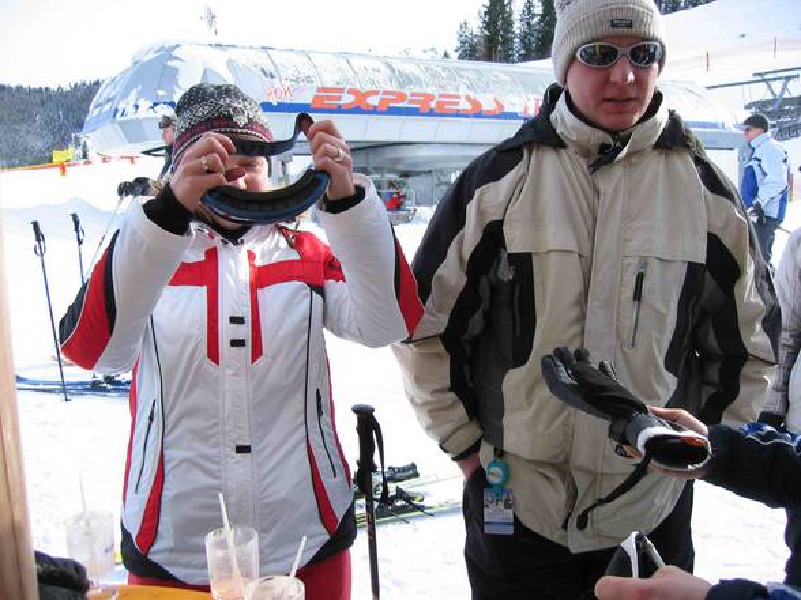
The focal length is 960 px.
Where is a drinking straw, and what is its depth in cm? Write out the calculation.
Location: (230, 544)
Endpoints: (220, 491), (243, 592)
Size in the image = sqrt((243 - 220)**2 + (592 - 491)**2) = 104 px
Real size ~ 13.5 cm
Distance from the camera = focal length * real size / size in the image = 960 * 13.5 / 104 = 124.6 cm
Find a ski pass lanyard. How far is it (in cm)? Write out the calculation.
Location: (497, 498)
Endpoints: (496, 449), (499, 534)
Size in the image = sqrt((499 - 496)**2 + (534 - 449)**2) = 85 px
Real size ~ 15.2 cm
Distance from the camera = focal length * real size / size in the image = 960 * 15.2 / 85 = 171.7 cm
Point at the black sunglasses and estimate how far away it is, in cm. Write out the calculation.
Location: (616, 52)
Endpoints: (576, 55), (661, 53)
Size in the image = sqrt((661 - 576)**2 + (55 - 53)**2) = 85 px
Real size ~ 14.6 cm
Distance from the camera = focal length * real size / size in the image = 960 * 14.6 / 85 = 164.9 cm
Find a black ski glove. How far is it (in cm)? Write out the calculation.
Location: (621, 410)
Endpoints: (542, 357), (702, 464)
Size in the image = sqrt((702 - 542)**2 + (464 - 357)**2) = 192 px
Real size ~ 27.6 cm
Distance from the camera = focal length * real size / size in the image = 960 * 27.6 / 192 = 138.0 cm
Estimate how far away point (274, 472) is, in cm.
150.9
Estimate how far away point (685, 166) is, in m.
1.704
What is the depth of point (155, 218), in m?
1.380
